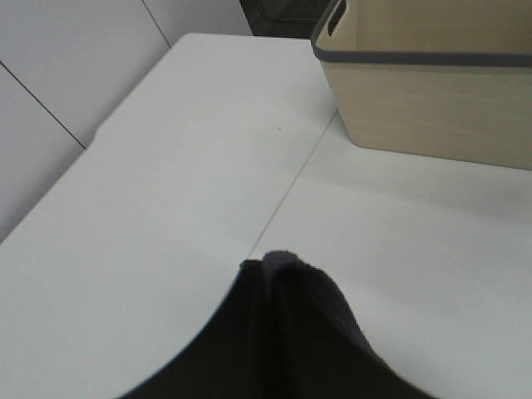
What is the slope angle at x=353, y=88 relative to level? 87°
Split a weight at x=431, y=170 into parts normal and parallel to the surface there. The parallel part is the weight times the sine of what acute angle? 0°
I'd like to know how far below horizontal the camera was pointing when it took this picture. 49°
